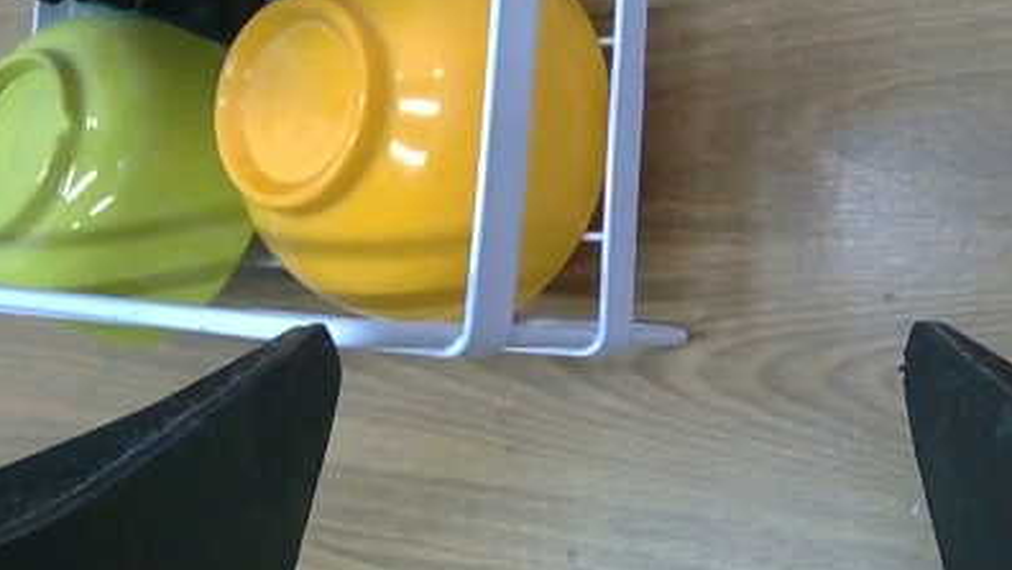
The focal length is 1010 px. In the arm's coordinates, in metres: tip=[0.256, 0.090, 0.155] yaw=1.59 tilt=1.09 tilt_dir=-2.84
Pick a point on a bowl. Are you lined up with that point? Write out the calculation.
Bowl: pixel (351, 90)
Going straight down, the gripper lands at: (883, 356)
Gap right in the picture ≈ -0.092 m
Gap up in the picture ≈ 0.062 m
Picture right, in the arm's axes = (cos(yaw), sin(yaw)) = (cos(1.59), sin(1.59)) = (-0.019, 1.000)
Picture up, in the arm's axes = (-sin(yaw), cos(yaw)) = (-1.000, -0.019)
Move = gap right × picture right + gap up × picture up = -0.092 × (-0.019, 1.000) + 0.062 × (-1.000, -0.019) = (-0.060, -0.093) m
Goal = tip + move = (0.256, 0.090) + (-0.060, -0.093) = (0.196, -0.003) m
Distance to move = √((-0.060)² + (-0.093)²) = 0.111 m
Lined up (within 0.02 m)? 0.111 ≥ 0.02, so no
